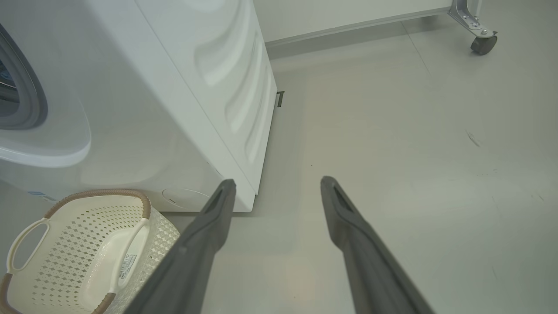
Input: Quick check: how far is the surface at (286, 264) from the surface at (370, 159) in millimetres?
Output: 289 mm
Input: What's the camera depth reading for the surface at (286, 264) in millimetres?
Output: 392 mm
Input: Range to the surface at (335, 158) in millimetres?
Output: 512 mm
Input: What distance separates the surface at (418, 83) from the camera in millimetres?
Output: 597 mm
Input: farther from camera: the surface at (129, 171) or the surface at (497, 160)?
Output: the surface at (497, 160)
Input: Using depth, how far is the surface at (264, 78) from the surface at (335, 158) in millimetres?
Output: 293 mm
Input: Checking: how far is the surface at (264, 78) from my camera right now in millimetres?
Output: 593 mm
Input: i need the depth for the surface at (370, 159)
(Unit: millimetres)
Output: 489 mm
